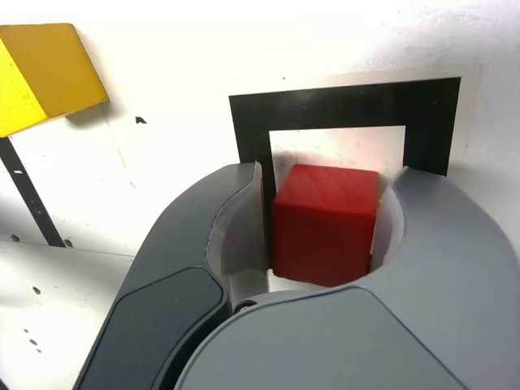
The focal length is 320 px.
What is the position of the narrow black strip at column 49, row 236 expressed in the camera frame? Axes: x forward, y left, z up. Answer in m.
(0.260, 0.172, -0.034)
